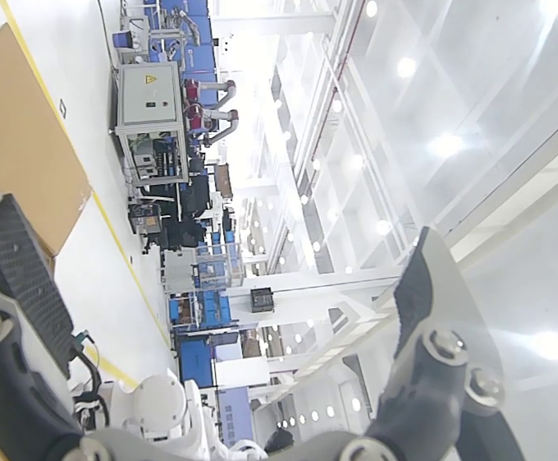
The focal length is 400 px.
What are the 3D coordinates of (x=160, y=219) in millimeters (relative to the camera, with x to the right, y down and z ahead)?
(-1656, -149, 5352)

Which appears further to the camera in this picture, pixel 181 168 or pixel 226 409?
pixel 226 409

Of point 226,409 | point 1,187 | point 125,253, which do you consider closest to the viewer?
point 1,187

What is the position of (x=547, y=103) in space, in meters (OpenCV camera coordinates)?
(2.311, -1.091, 3.481)

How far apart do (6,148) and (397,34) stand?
5661mm

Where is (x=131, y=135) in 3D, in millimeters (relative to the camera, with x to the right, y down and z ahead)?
(-1823, -1171, 4644)

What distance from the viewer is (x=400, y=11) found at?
5.015 m

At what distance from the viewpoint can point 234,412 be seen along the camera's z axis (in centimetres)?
677.7

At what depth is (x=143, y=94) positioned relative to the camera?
4528 mm

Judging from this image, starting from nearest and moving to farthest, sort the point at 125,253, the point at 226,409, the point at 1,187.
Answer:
the point at 1,187, the point at 125,253, the point at 226,409

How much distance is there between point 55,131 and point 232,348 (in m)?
7.181

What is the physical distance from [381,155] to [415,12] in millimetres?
1891

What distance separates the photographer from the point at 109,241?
3.808 m

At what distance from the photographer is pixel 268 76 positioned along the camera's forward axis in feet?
23.448

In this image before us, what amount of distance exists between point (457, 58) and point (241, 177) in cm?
409.4

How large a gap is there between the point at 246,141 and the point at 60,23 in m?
4.564

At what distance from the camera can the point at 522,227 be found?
391.5cm

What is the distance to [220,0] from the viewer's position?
6522 mm

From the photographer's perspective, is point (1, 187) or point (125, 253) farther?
point (125, 253)

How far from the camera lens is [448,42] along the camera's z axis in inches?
173.30

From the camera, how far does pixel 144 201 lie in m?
5.114

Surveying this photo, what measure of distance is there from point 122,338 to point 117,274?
0.649m
